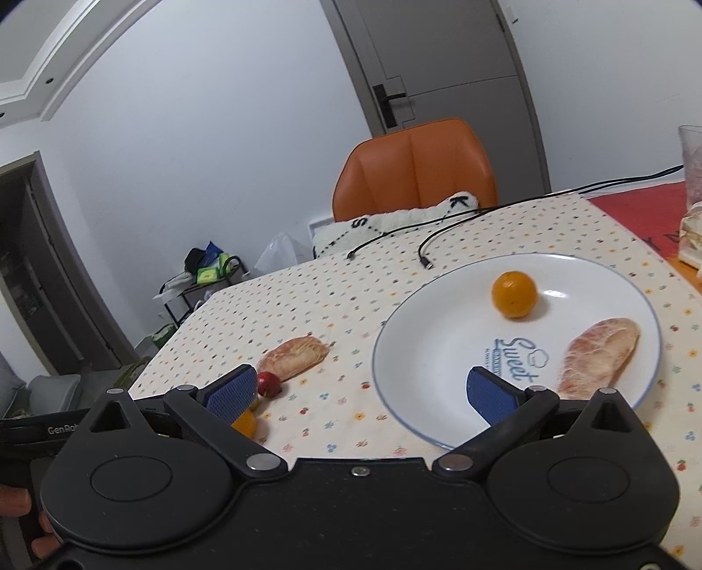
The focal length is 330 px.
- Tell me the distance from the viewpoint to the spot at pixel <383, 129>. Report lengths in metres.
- Around 1.532 m
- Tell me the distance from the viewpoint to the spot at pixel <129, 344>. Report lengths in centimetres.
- Around 226.5 cm
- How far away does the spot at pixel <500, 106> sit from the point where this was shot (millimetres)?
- Around 1387 mm
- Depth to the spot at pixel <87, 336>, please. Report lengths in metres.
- Around 2.220 m
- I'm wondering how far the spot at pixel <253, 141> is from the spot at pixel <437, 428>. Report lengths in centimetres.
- Around 183.0 cm
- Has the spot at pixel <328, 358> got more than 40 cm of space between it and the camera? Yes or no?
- No
